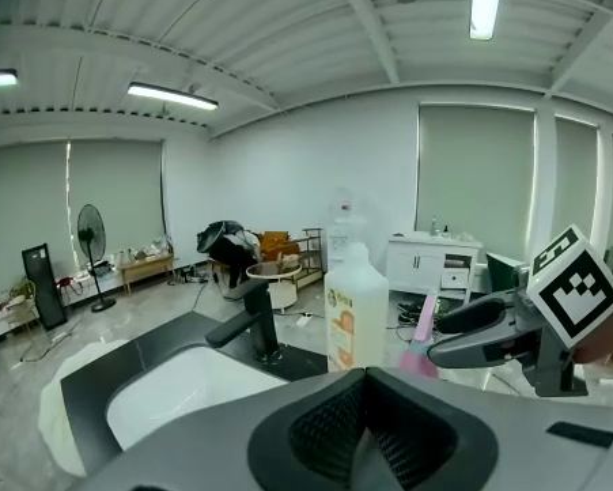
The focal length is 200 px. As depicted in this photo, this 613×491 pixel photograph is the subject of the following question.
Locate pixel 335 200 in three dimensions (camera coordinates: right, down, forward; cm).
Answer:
(35.2, -58.2, 261.6)

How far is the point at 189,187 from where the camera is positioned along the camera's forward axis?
4.017m

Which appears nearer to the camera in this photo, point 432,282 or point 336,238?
point 432,282

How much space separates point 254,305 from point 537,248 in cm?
315.5

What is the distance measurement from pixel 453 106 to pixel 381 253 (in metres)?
2.268

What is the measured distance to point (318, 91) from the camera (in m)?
2.679

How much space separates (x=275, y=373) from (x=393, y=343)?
137.0cm

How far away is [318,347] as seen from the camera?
1519 mm

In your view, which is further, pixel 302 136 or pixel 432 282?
pixel 302 136

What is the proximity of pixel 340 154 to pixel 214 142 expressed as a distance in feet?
9.808

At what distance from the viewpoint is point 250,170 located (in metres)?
3.779

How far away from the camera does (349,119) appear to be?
2709 millimetres

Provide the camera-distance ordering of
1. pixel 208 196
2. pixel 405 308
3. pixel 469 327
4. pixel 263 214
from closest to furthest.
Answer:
pixel 469 327
pixel 405 308
pixel 263 214
pixel 208 196

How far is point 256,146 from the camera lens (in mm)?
3644

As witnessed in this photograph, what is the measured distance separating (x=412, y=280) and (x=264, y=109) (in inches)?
139.11

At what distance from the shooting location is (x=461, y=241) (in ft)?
5.912

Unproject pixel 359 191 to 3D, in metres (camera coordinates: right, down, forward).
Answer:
(0.718, -0.779, 2.791)

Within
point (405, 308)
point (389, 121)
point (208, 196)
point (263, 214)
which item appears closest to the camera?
point (405, 308)

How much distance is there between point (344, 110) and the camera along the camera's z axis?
2732 mm

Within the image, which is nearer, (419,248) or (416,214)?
(419,248)

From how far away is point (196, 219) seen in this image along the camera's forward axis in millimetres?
4192

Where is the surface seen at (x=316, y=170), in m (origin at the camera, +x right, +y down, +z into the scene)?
(0.117, -1.139, 3.096)

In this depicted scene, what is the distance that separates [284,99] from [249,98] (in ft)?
1.885
